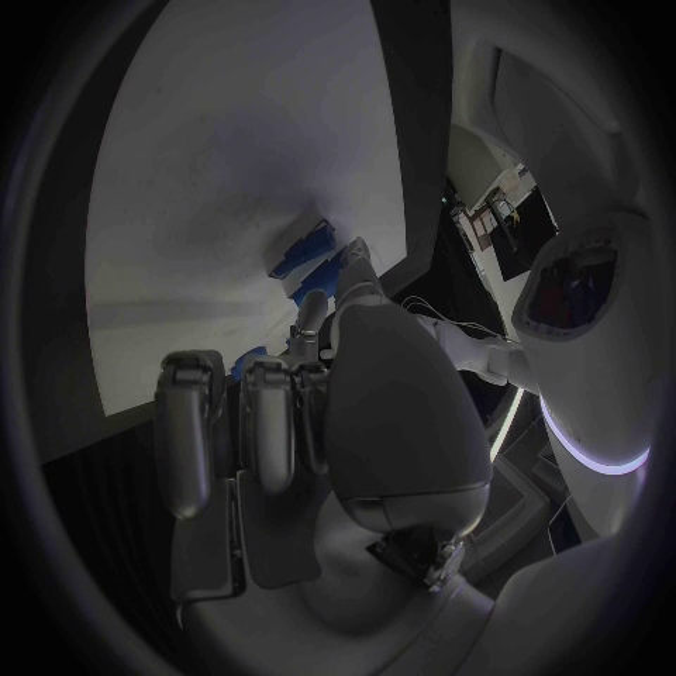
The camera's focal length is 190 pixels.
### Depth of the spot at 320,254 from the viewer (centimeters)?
approx. 12.3 centimeters

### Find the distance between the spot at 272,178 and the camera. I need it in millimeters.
approx. 83 millimeters

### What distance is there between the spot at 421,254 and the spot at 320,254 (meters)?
approx. 0.373 meters

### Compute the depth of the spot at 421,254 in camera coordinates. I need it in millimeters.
approx. 404 millimeters

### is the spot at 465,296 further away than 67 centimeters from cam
yes

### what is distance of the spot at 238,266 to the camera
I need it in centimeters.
approx. 12.4 centimeters

